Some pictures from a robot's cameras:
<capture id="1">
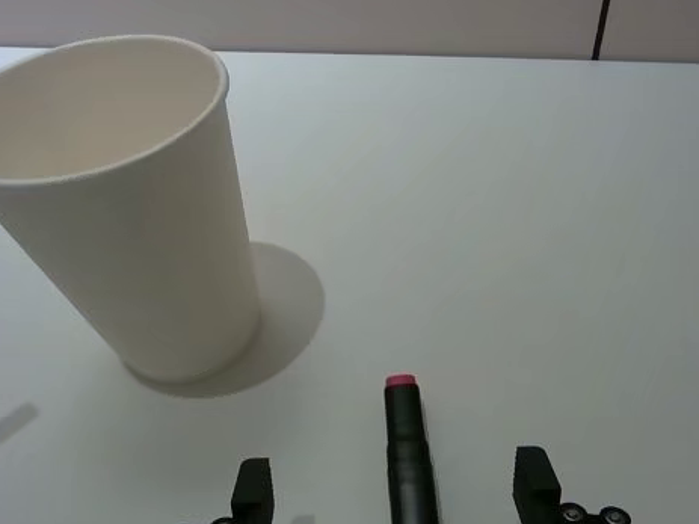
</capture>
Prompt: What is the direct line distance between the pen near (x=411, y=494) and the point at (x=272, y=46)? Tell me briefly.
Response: About 36.6 cm.

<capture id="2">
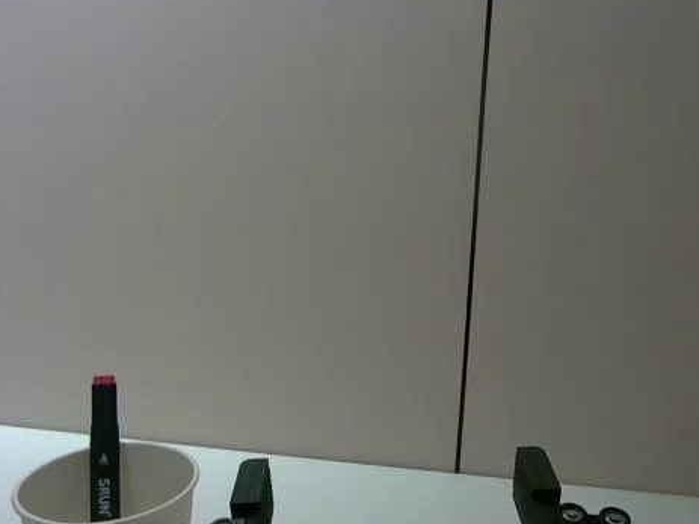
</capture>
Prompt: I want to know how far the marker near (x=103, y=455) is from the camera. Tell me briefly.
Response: 33.2 cm from the camera.

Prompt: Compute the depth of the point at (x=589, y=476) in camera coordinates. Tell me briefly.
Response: 52.6 cm, roughly.

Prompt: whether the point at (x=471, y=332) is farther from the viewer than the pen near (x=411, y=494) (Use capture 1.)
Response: Yep

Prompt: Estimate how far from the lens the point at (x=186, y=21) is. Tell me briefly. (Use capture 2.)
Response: About 53.8 cm from the camera.

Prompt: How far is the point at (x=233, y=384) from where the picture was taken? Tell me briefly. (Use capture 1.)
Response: Depth: 24.6 cm.

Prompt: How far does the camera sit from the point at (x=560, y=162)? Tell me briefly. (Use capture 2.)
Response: 49.0 cm from the camera.

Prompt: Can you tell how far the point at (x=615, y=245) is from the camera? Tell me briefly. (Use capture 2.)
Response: Estimated at 49.0 cm.

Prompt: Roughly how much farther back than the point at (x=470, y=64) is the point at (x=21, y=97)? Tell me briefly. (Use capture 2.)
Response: Approximately 7.7 cm.

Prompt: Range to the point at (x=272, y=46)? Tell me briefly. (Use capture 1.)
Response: About 45.8 cm.

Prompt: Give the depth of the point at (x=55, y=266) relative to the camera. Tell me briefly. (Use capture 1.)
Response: Approximately 19.2 cm.

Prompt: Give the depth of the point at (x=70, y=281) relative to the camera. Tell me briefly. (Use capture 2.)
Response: Roughly 59.5 cm from the viewpoint.

